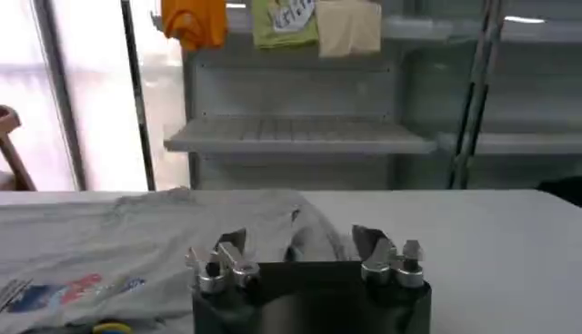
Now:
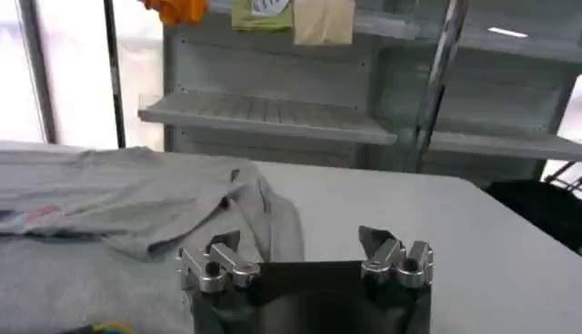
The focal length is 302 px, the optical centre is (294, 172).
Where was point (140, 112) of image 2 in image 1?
[165, 143]
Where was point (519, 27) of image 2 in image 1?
[556, 13]
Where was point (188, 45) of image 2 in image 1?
[209, 70]
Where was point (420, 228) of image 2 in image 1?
[526, 265]
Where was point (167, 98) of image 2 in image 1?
[190, 125]
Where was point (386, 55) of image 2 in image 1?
[412, 59]
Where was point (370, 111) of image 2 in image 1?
[399, 118]
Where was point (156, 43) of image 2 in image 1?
[176, 70]
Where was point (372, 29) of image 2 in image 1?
[401, 33]
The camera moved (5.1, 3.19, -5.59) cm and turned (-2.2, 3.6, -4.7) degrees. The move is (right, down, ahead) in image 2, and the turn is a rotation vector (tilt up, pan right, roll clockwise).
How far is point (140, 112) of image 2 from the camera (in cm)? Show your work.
In image 1: (165, 143)
Lens distortion: small
Without the rotation = (165, 143) rotated by (2.2, -3.6, 4.7) degrees = (145, 119)
Parallax in y = 119 − 112 = 7 px, too small to triangulate
Depth by eye ≈ 100.2 cm
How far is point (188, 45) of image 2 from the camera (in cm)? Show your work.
In image 1: (209, 70)
Lens distortion: small
Without the rotation = (209, 70) rotated by (2.2, -3.6, 4.7) degrees = (196, 47)
Parallax in x = 196 − 188 = 8 px, too small to triangulate
Depth by eye ≈ 127.6 cm
